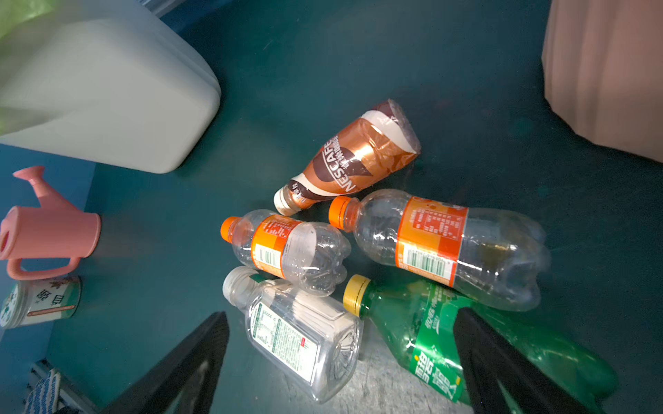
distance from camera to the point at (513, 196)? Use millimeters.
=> 193 millimeters.
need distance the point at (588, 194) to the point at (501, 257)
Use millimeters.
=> 98 millimeters.
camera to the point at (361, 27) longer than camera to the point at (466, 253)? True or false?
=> True.
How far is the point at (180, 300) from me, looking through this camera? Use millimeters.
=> 353 millimeters.
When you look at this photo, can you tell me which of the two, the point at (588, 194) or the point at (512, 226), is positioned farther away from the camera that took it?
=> The point at (588, 194).
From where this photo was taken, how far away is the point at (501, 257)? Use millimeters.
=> 144 millimeters.
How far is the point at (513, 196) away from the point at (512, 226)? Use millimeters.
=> 59 millimeters.
